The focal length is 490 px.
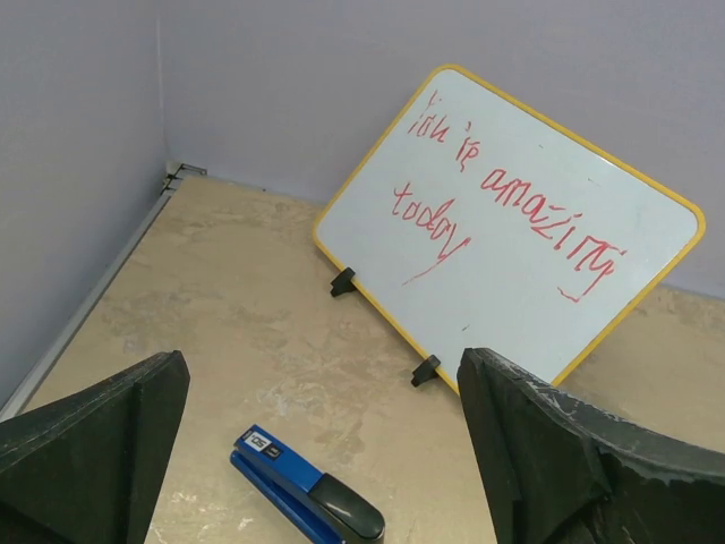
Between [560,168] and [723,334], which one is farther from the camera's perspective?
[723,334]

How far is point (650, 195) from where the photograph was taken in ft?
1.492

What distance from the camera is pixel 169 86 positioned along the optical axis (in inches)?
26.14

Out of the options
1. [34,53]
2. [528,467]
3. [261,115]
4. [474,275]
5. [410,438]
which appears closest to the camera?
[528,467]

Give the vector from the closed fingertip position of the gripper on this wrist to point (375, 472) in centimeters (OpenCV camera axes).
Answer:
(2.3, 15.9, 30.3)

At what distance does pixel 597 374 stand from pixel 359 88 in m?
0.473

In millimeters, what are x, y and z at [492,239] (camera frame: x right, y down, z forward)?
(137, -34, 521)

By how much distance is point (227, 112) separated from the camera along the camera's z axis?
68.3cm

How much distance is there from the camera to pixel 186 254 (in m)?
0.598

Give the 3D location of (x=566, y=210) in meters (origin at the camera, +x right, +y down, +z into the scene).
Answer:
(0.203, -0.061, 0.489)

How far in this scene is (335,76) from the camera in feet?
2.080

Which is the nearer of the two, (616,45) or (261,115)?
(616,45)

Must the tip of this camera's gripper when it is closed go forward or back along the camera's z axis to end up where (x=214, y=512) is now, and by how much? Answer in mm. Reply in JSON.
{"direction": "forward", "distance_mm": 246}

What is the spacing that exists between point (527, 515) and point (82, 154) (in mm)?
541

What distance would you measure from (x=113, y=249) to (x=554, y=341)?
524mm

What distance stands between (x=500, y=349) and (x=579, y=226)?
0.472 feet

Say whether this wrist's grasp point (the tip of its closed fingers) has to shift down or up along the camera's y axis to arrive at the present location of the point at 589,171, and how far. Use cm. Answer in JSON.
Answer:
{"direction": "up", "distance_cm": 12.6}

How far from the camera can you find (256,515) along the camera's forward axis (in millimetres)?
400

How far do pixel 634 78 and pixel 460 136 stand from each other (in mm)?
237

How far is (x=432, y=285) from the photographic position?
54.3 cm

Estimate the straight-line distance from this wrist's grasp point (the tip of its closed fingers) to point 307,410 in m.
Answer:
0.353

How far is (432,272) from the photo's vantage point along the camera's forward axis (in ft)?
1.793

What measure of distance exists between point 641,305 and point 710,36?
14.09 inches

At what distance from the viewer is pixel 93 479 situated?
93 millimetres

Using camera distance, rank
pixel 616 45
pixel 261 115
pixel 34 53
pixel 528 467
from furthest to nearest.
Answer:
pixel 261 115, pixel 616 45, pixel 34 53, pixel 528 467

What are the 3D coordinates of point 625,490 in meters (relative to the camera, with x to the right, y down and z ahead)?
(0.036, 0.029, 0.066)

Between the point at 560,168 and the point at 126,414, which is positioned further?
the point at 560,168
